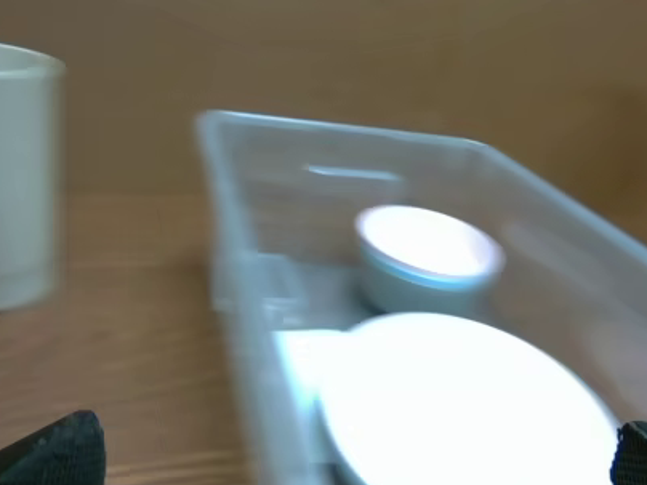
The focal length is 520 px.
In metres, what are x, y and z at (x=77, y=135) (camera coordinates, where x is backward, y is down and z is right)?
(-0.554, -0.110, -0.251)

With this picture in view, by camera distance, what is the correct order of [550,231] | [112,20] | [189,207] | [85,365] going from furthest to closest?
1. [189,207]
2. [112,20]
3. [550,231]
4. [85,365]

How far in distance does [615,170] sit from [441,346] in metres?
0.601

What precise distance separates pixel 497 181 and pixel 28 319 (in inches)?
15.72

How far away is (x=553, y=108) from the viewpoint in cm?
70.3

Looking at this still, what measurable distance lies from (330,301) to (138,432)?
0.194 meters

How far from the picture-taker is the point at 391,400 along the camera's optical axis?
332 millimetres

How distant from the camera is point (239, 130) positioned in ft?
1.419

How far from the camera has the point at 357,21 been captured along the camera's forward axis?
0.573m

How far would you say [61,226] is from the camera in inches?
19.83

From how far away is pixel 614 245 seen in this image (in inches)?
13.82

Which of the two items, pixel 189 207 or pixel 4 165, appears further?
pixel 189 207

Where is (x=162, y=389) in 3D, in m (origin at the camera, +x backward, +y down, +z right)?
(-0.340, 0.095, -0.103)

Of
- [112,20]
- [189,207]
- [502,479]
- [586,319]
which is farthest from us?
[189,207]

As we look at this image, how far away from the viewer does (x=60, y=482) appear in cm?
8.4

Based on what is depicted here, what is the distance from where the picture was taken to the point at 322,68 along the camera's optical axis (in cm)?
58.9

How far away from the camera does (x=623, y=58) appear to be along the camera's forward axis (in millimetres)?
695

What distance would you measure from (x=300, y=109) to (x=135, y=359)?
1.155ft

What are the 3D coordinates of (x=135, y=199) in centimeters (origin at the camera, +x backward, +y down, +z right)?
(-57.8, -4.6, -20.1)

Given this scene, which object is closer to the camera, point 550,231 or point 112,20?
point 550,231

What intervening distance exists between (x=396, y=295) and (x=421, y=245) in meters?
0.049

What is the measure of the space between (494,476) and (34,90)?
0.356 meters

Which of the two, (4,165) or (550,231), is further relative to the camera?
(550,231)
